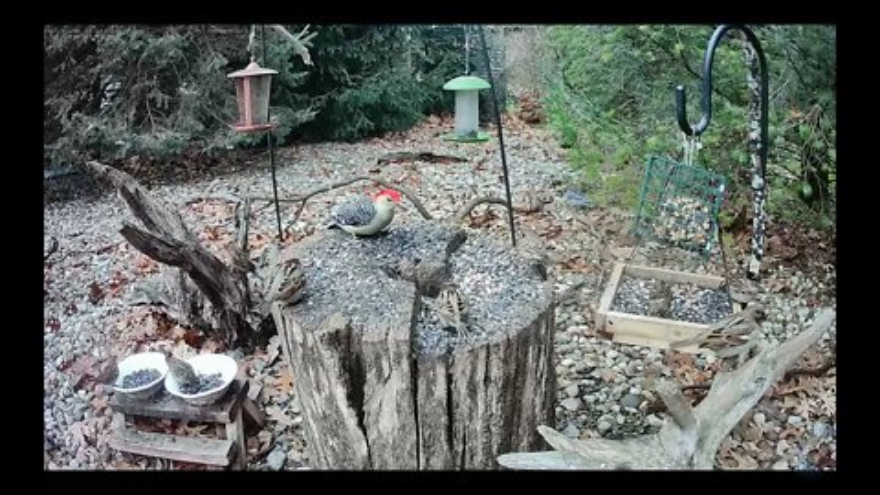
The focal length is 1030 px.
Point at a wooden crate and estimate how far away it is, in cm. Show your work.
Pixel: (648, 323)
Edges: (596, 319), (723, 283)
Apparent size = sqrt((723 - 596)^2 + (319 - 283)^2) = 132 px
Actual size: about 27.7 cm
Distance = focal length * actual size / apparent size = 1030 * 27.7 / 132 = 216.1 cm
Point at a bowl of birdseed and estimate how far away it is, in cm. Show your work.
Pixel: (208, 380)
Edges: (173, 395), (237, 363)
Apparent size = sqrt((237 - 173)^2 + (395 - 363)^2) = 72 px
Actual size: about 13.2 cm
Distance = focal length * actual size / apparent size = 1030 * 13.2 / 72 = 188.8 cm
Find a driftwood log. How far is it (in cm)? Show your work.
Pixel: (686, 422)
Edges: (506, 466), (833, 319)
Apparent size = sqrt((833 - 506)^2 + (466 - 319)^2) = 359 px
Actual size: about 63.1 cm
Distance = focal length * actual size / apparent size = 1030 * 63.1 / 359 = 181.0 cm
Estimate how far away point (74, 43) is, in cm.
201.3
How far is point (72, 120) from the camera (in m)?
2.118
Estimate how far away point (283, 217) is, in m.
2.448
